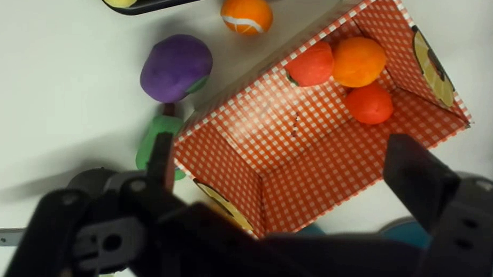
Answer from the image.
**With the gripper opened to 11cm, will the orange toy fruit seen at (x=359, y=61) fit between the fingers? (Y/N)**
Y

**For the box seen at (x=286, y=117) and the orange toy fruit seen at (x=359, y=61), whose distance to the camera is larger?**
box

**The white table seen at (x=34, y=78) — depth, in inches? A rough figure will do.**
19

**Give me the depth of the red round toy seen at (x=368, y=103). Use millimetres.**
438

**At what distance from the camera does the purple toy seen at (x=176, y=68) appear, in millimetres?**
410

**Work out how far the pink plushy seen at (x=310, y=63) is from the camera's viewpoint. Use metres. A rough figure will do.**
0.41

